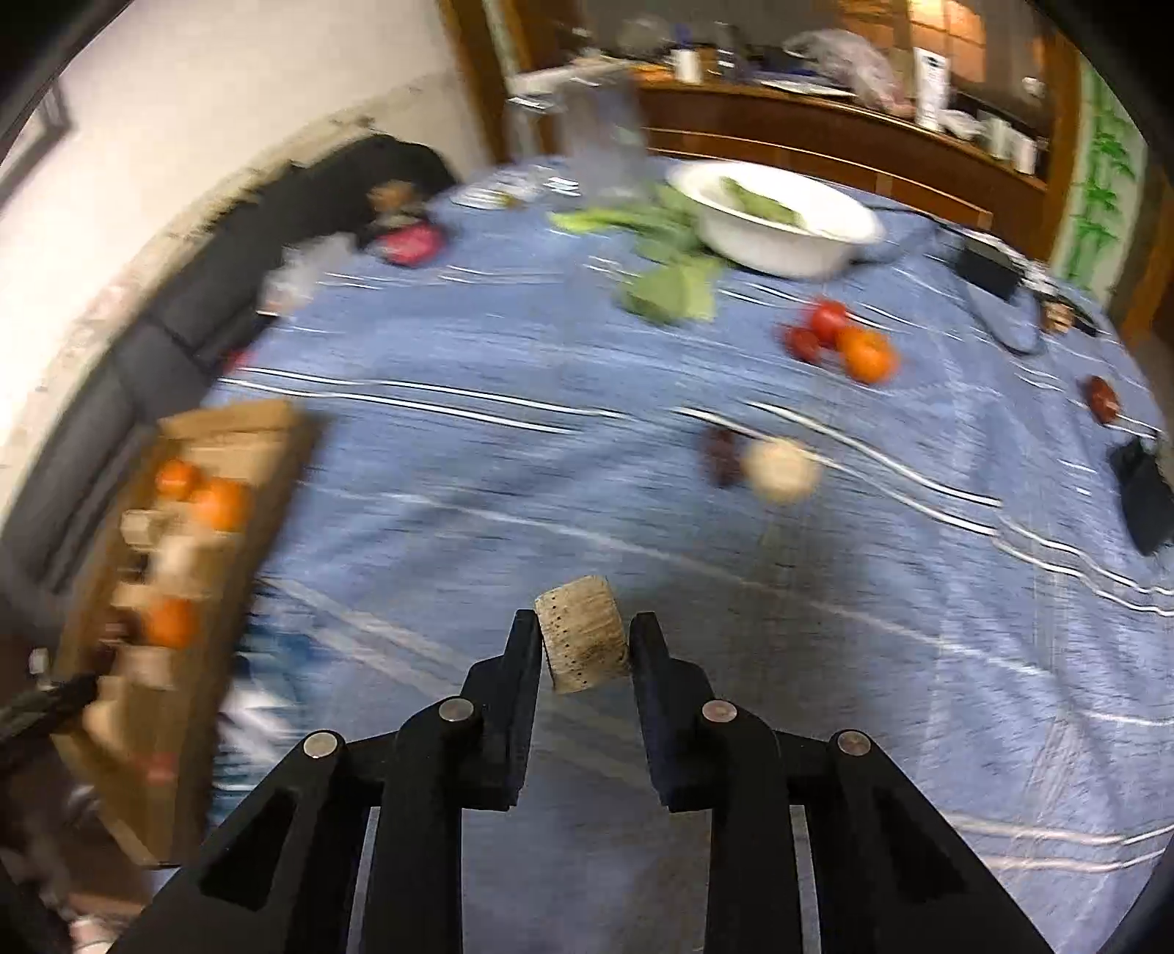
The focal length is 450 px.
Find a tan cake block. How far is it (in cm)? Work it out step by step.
Position in the image: (582, 643)
Edge pixels: (567, 583), (597, 685)
Span in pixels = sqrt((597 - 567)**2 + (685 - 583)**2) = 106 px
True span ~ 2.7 cm
Distance from the camera = focal length * true span / span in pixels = 450 * 2.7 / 106 = 11.5 cm
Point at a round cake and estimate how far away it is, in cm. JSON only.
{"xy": [782, 470], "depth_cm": 17.5}
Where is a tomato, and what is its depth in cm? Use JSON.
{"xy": [828, 321], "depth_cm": 21.5}
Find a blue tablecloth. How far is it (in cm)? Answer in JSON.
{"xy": [514, 412], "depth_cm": 24.2}
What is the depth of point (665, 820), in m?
0.129
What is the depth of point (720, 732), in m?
0.066
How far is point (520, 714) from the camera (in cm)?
7.6
